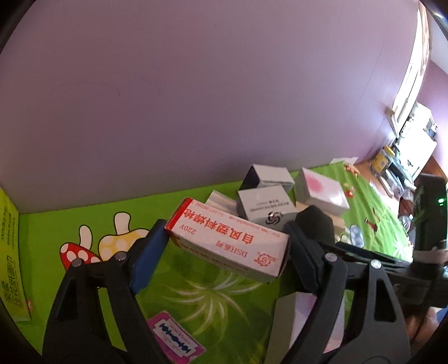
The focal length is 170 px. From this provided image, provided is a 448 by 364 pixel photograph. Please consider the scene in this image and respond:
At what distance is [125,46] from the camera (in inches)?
2.97

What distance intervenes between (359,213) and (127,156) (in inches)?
15.53

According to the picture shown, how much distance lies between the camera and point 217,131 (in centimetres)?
16.6

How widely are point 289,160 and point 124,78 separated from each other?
0.257 m

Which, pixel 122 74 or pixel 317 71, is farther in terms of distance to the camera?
pixel 317 71

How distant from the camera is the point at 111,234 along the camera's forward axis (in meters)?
0.133

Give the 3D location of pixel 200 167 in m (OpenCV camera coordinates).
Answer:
(-0.028, -0.009, 0.189)

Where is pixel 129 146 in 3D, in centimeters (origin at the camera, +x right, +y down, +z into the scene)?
(-8.3, -2.5, 13.1)

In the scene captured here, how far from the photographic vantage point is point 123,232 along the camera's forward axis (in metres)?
0.140

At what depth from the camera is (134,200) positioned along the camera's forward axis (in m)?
0.169

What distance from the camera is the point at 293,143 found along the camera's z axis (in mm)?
243

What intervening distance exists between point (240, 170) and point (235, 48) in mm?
150

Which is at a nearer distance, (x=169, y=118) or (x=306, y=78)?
(x=169, y=118)

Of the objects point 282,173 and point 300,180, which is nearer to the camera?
point 282,173

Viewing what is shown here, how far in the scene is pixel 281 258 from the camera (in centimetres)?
8.9

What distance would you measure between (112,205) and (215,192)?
0.395ft

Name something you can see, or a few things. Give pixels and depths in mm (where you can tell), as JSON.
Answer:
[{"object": "razor-blade drawing", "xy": [176, 339]}, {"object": "green cartoon-mushroom tablecloth", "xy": [196, 294], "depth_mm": 121}]

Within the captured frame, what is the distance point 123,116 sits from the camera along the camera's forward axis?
0.110 meters
